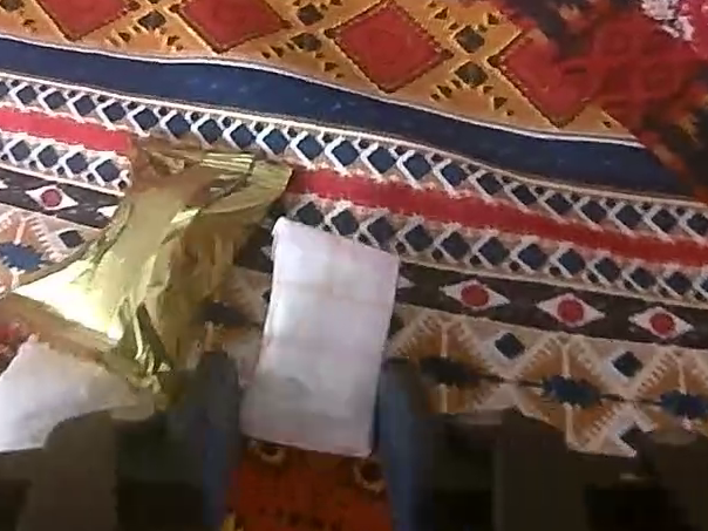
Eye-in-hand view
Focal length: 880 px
**Question:** A tight bounding box around the gold wrapper must grow to also include the white tissue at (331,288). Which side edge has to be pushed outward, the left or right one?
**Answer:** right

**Question:** Which way, right or left, should you tell someone standing in front of the camera and facing it to turn so the gold wrapper is straight ahead?
**Answer:** right

**Question:** To push the patterned cloth at (676,172) off the nearer of the photo's left and right edges, which side of it do I poke, right or left?
**Answer:** left

